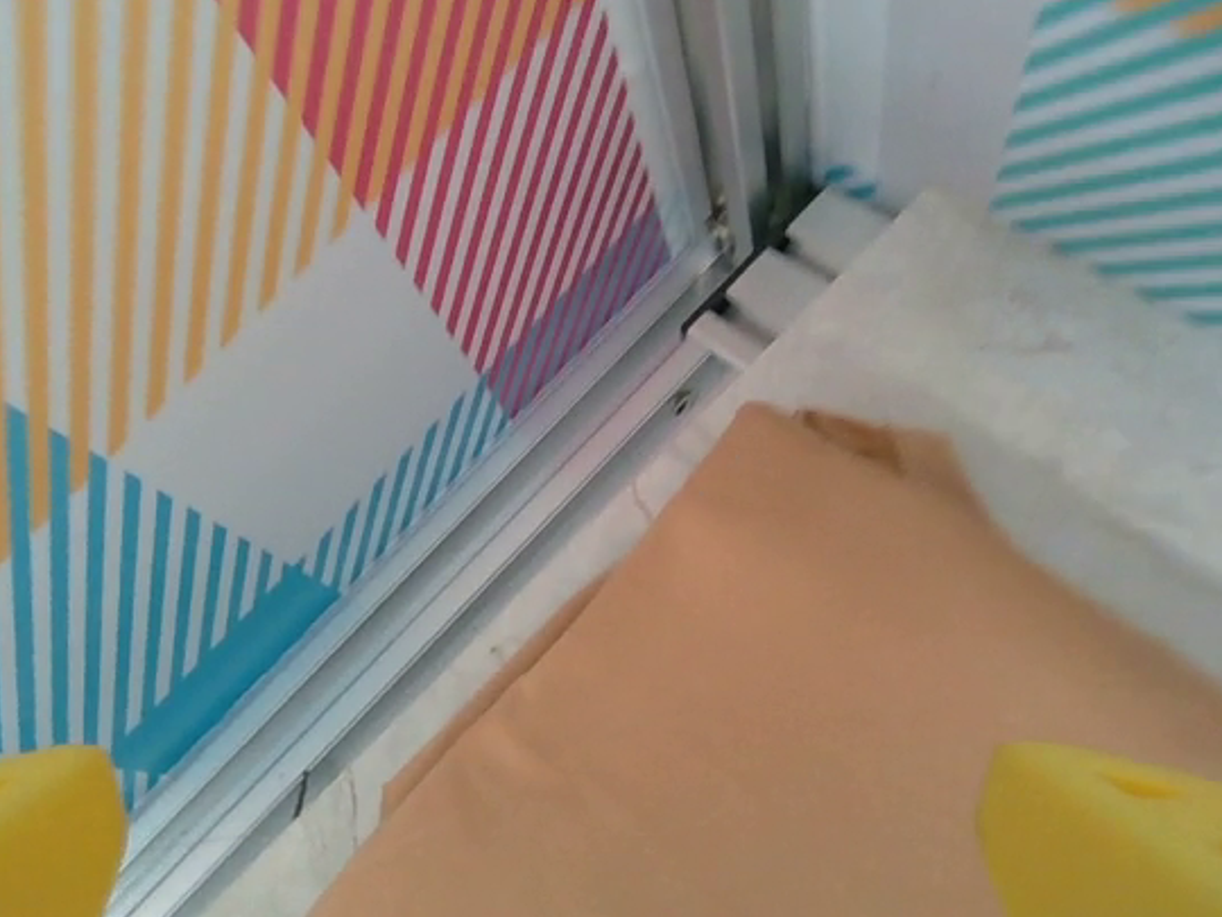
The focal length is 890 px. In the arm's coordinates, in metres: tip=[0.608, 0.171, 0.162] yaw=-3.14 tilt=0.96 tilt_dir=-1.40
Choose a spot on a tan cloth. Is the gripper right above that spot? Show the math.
Tan cloth: pixel (713, 800)
Going straight down, the gripper lands at: (668, 857)
Error right in the image: about 0.011 m
Error up in the image: about 0.011 m
Image right, in the arm's axes = (cos(yaw), sin(yaw)) = (cos(-3.14), sin(-3.14)) = (-1.000, -0.002)
Image up, in the arm's axes = (-sin(yaw), cos(yaw)) = (0.002, -1.000)
Move = error right * image right + error up * image up = 0.011 * (-1.000, -0.002) + 0.011 * (0.002, -1.000) = (-0.011, -0.011) m
Target = tip + move = (0.608, 0.171) + (-0.011, -0.011) = (0.597, 0.160) m
Distance to move = sqrt((-0.011)^2 + (-0.011)^2) = 0.016 m
Lined up (within 0.02 m)? 0.016 < 0.02, so yes
